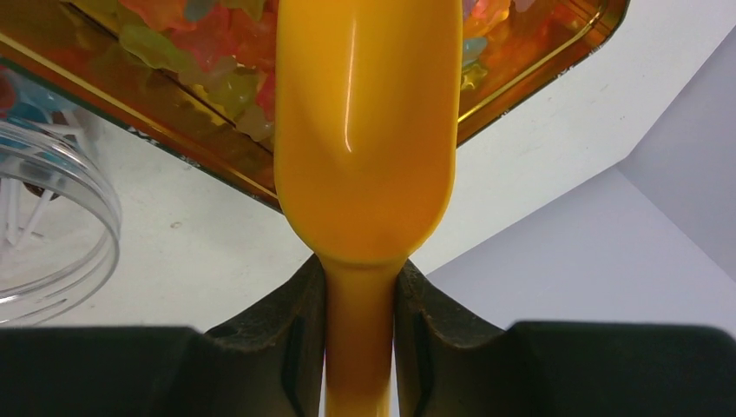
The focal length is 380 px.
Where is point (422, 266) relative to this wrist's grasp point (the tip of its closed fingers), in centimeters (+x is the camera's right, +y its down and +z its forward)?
(8.4, 6.5, 38.9)

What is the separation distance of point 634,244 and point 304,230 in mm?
648

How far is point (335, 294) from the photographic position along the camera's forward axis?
11.9 cm

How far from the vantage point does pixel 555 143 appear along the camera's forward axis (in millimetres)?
404

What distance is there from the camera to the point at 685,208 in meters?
0.551

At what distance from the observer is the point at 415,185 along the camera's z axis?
127 mm

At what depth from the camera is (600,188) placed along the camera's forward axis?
0.636 m

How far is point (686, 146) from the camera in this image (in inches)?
19.79

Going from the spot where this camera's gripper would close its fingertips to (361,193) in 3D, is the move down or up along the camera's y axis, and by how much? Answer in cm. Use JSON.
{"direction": "up", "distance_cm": 2.3}

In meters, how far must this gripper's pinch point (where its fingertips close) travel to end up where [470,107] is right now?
0.084

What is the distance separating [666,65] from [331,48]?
417 mm

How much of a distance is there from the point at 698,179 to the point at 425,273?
0.397m

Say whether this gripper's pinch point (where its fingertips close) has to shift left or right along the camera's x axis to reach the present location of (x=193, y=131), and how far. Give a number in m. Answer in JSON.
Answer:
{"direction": "left", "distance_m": 0.053}

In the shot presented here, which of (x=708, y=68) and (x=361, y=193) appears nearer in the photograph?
(x=361, y=193)

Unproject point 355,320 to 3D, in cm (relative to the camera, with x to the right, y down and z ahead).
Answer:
(-0.3, 3.5, 11.8)

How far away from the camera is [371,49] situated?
0.124 metres

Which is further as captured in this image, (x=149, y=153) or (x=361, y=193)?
(x=149, y=153)

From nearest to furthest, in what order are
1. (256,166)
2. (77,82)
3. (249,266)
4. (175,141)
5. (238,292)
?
(77,82) → (175,141) → (256,166) → (249,266) → (238,292)

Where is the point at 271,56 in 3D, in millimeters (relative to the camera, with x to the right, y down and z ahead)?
(-37, -59, 146)

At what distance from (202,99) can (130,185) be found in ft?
0.212

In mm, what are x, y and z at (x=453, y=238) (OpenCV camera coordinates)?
(117, 40, 500)

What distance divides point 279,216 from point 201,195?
0.063 meters

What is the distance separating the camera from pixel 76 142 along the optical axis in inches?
5.78

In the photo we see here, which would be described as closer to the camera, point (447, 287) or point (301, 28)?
point (301, 28)

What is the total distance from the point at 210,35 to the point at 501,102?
124 mm

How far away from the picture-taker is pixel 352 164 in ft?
0.415

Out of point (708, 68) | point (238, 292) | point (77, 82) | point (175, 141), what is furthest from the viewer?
point (708, 68)
